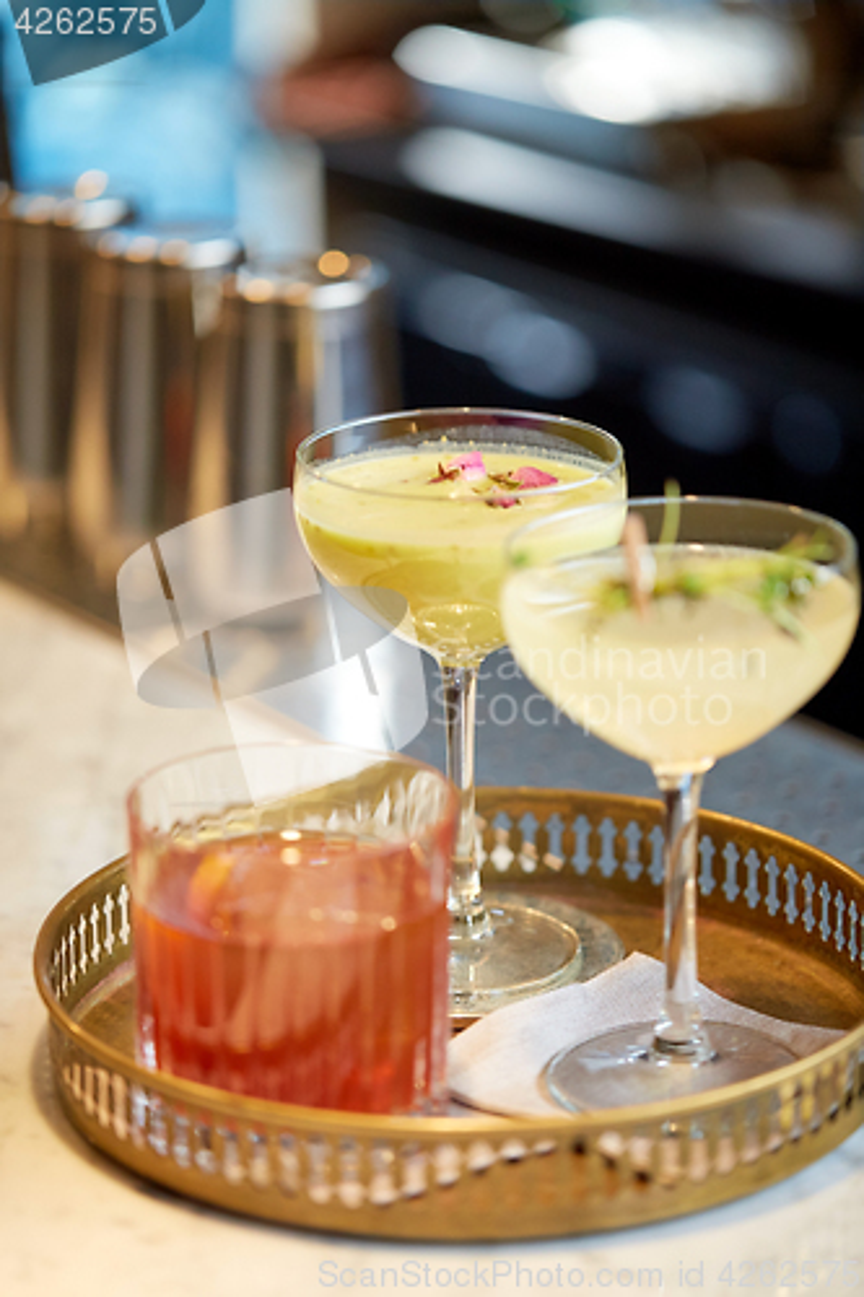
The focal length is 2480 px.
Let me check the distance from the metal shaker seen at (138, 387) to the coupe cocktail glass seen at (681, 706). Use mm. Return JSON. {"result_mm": 615}
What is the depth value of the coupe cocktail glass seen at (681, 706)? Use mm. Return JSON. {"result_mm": 620}
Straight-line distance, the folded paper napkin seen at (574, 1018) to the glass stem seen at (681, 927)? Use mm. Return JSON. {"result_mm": 50}
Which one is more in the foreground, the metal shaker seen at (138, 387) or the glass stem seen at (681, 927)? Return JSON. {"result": "glass stem"}
